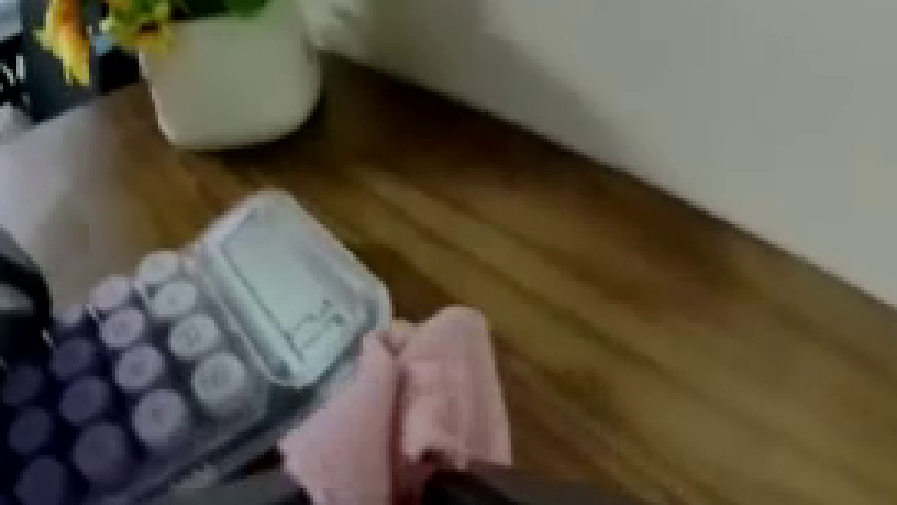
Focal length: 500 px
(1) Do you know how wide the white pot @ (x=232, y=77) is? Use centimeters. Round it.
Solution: roughly 10 cm
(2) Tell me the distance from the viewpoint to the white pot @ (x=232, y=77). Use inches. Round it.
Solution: roughly 11 in
